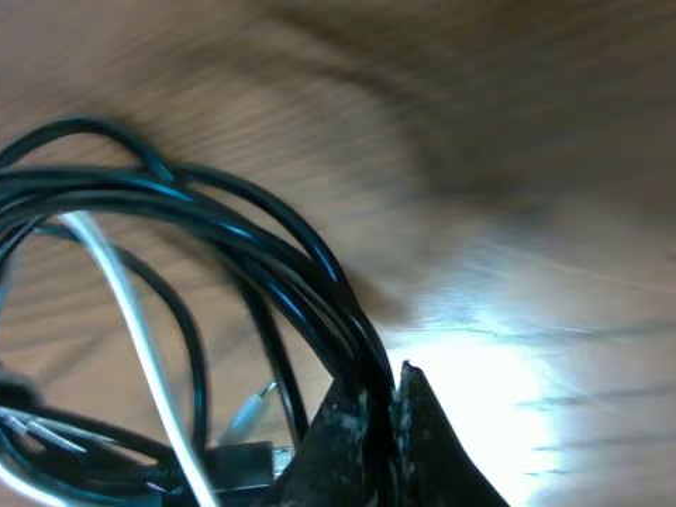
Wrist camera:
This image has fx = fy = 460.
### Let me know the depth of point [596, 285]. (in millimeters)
approximately 141 mm

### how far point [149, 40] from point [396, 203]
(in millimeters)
approximately 113 mm

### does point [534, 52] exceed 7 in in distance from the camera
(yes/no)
no

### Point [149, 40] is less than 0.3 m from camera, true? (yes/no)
yes

